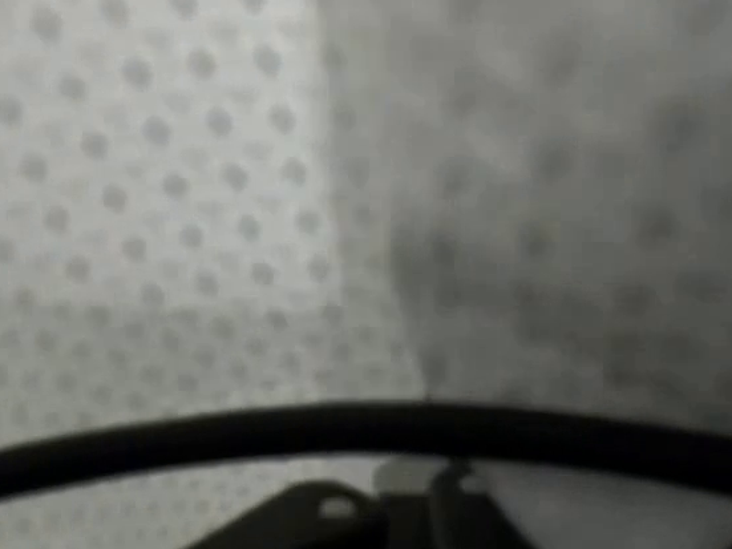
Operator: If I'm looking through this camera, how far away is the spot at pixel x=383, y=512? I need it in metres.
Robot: About 0.123 metres from the camera.
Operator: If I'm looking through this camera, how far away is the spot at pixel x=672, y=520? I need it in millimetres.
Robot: The spot at pixel x=672, y=520 sits about 109 millimetres away.
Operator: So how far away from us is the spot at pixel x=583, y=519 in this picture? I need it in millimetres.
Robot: Maybe 116 millimetres.
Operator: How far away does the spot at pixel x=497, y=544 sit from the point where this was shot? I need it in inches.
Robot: It's roughly 4.3 inches from the lens.
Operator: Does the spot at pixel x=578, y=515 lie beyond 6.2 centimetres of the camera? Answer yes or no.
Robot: Yes
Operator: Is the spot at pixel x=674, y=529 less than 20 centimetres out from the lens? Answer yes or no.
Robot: Yes
